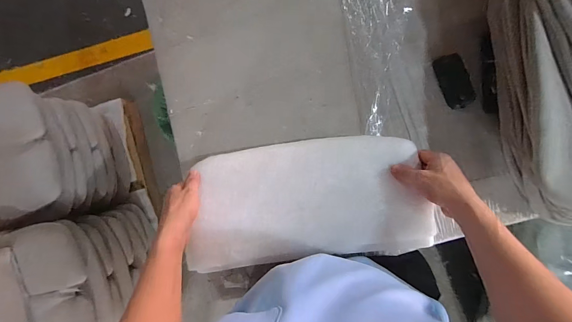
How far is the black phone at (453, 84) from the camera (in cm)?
57.8
